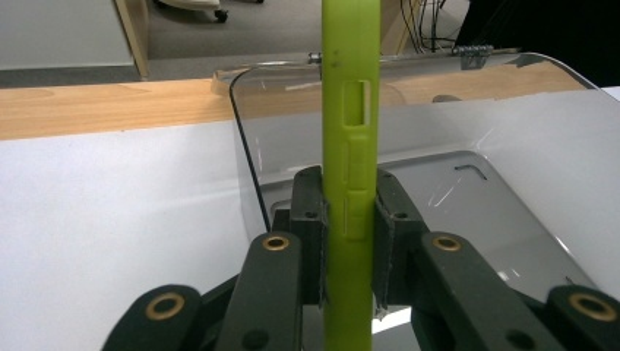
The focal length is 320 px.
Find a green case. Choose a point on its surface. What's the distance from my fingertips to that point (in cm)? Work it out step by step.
Where the fingertips would meet: at (338, 196), depth ≈ 11.4 cm
Green case: at (350, 146), depth ≈ 8.8 cm
Forward = object depth − fingertip depth = 8.8 − 11.4 = -2.6 cm
Right of the fingertips ≈ 0.1 cm
Down from the fingertips ≈ -1.5 cm
Distance = √(forward² + right² + down²) = √((-2.6)² + 0.1² + (-1.5)²) = 3.0 cm
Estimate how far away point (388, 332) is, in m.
0.179
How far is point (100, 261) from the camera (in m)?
0.189
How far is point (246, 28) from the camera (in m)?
1.663
